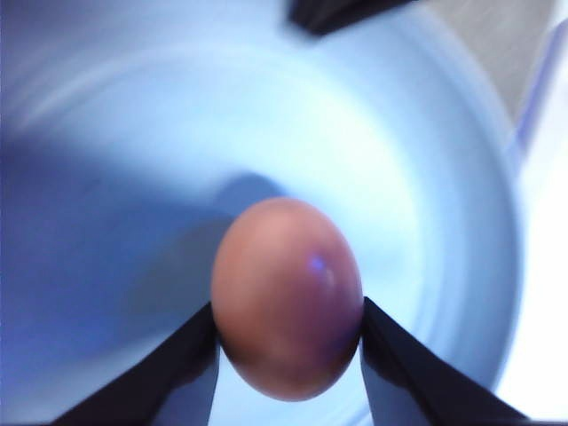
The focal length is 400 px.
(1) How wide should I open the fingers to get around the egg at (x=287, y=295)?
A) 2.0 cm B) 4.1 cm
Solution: B
